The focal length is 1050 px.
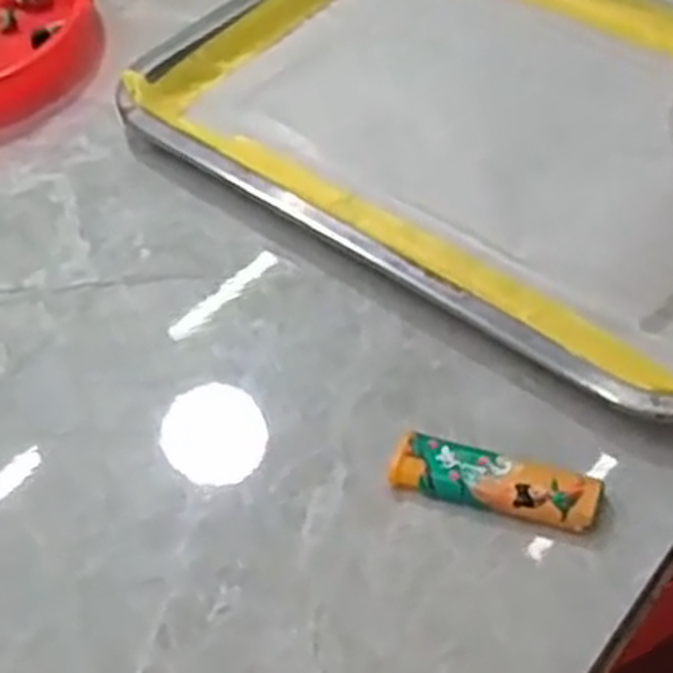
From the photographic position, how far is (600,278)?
455mm

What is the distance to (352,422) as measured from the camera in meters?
0.42

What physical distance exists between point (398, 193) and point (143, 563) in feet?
0.71

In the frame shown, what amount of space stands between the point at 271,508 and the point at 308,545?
0.02 metres

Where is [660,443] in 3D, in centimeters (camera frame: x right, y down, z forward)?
(12.7, 4.2, 40.2)

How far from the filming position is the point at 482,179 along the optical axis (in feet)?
1.63

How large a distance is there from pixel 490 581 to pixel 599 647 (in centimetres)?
4.4

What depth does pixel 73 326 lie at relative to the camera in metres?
0.46

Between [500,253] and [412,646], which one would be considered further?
[500,253]

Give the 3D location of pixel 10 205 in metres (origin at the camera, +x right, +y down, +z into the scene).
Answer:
(-0.153, -0.061, 0.519)

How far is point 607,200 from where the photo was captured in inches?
18.81

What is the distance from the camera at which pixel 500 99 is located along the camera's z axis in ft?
1.76

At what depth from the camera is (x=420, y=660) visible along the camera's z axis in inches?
13.79

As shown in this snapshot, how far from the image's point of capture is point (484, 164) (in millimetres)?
503

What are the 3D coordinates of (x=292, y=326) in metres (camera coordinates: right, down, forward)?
(-0.018, -0.003, 0.458)

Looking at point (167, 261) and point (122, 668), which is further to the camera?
point (167, 261)

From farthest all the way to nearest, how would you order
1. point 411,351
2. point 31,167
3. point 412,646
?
point 31,167 → point 411,351 → point 412,646

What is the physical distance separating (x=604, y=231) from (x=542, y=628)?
0.19 meters

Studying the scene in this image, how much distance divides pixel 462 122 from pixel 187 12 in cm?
18.3

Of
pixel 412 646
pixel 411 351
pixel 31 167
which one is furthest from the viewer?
pixel 31 167

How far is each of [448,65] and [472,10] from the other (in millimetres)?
59

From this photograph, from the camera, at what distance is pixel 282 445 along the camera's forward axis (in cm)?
41.5

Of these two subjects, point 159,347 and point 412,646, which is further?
point 159,347
